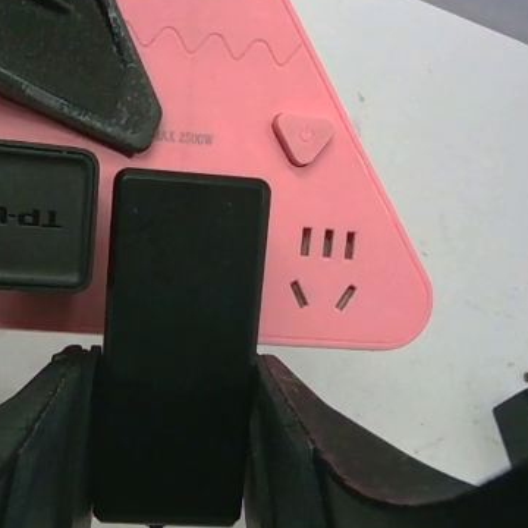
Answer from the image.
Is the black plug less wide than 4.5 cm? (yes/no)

yes

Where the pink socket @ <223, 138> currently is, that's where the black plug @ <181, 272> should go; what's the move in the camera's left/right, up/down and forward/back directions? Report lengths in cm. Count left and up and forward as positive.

[-1.1, +3.5, +4.4]

